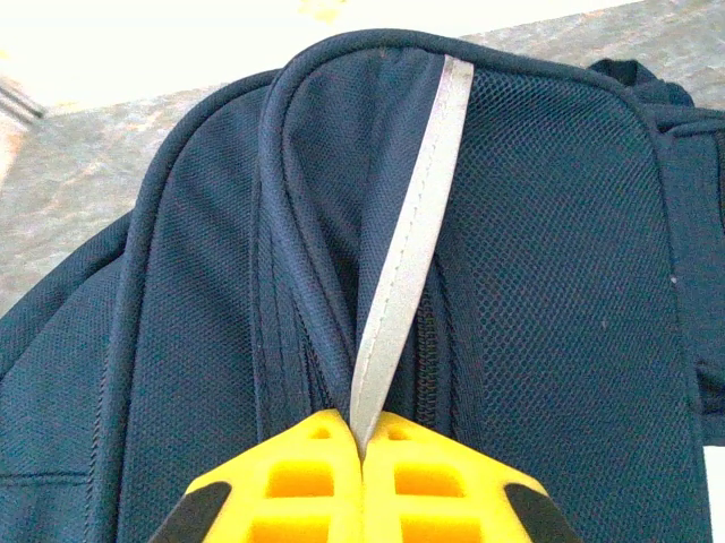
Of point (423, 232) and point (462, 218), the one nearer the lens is point (423, 232).
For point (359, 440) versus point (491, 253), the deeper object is point (491, 253).
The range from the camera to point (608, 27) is 37.9 centimetres.
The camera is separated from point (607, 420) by 12.3 centimetres.
